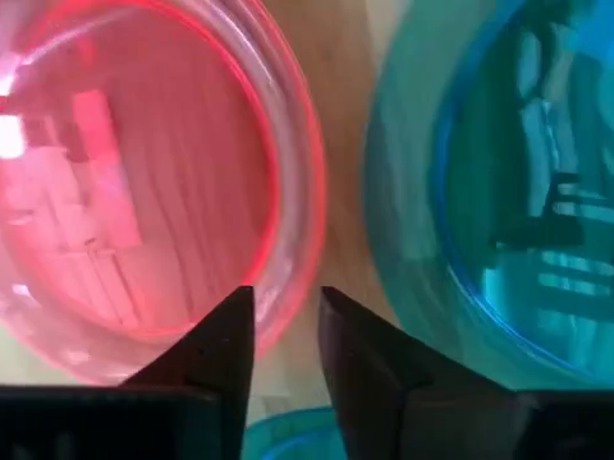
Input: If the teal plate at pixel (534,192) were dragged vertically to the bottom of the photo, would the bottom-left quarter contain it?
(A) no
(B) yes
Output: (A) no
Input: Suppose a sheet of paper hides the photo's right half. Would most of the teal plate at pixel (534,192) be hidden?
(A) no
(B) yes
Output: (B) yes
